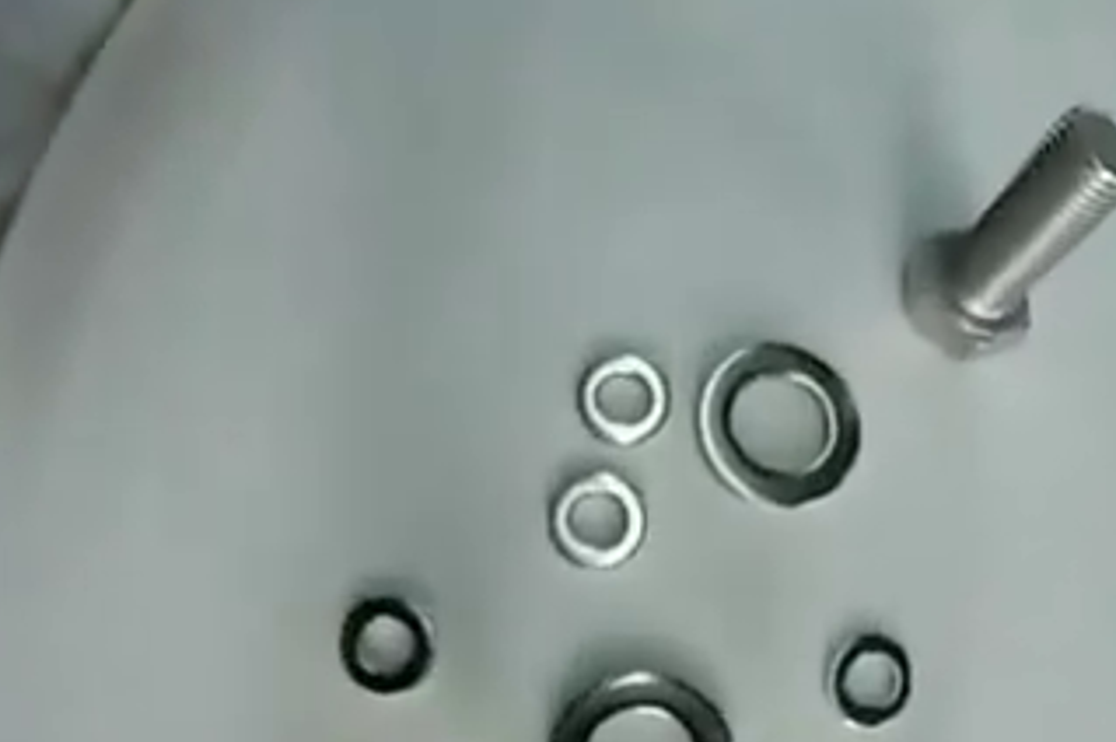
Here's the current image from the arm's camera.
The small washer at pixel <596, 554> is approximately 2 cm in width.
Along the camera's viewing axis, the large bolt is 14 cm out.
The small washer at pixel <596, 554> sits 14 cm from the camera.
